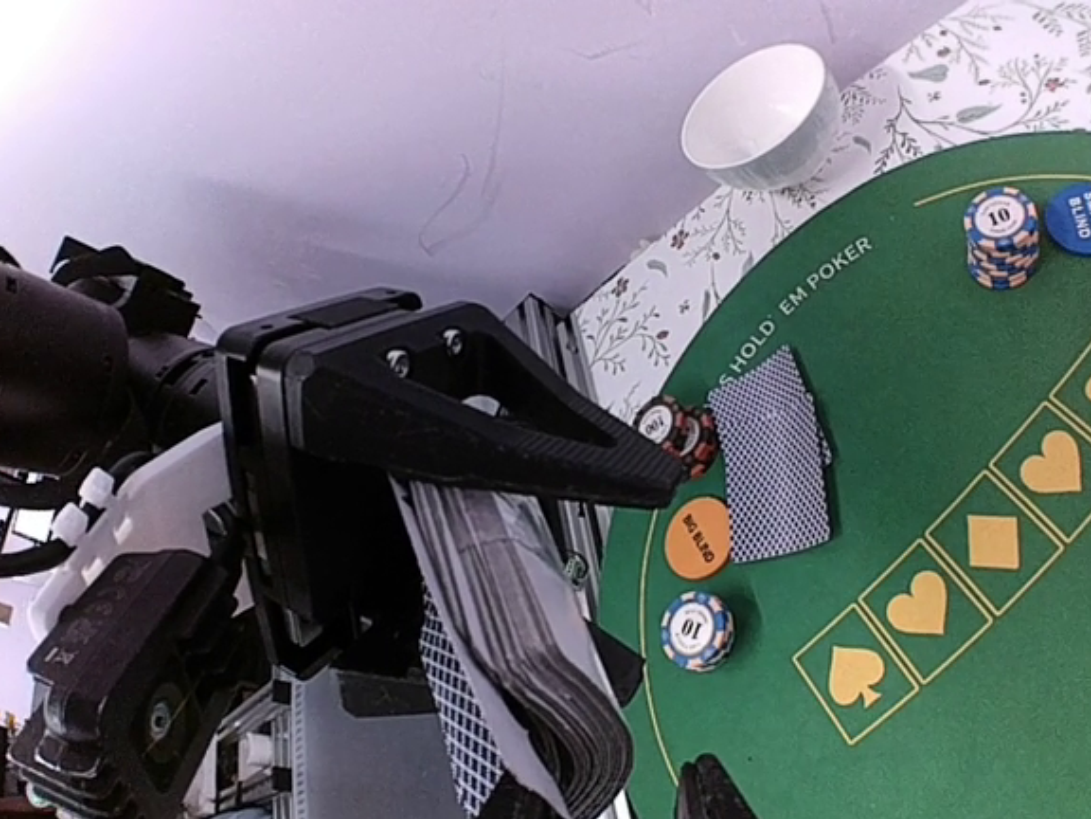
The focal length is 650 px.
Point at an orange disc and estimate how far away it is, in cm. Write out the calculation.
Position in the image: (699, 529)
Opposite edges: (697, 499), (697, 579)
Size in pixels = 579 − 499 = 80 px
Actual size ≈ 4.8 cm
Depth = focal length × actual size / size in pixels = 650 × 4.8 / 80 = 39.0 cm
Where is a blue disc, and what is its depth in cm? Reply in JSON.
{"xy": [1086, 213], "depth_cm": 25.7}
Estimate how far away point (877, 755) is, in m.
0.256
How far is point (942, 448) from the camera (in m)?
0.288
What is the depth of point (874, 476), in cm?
30.9
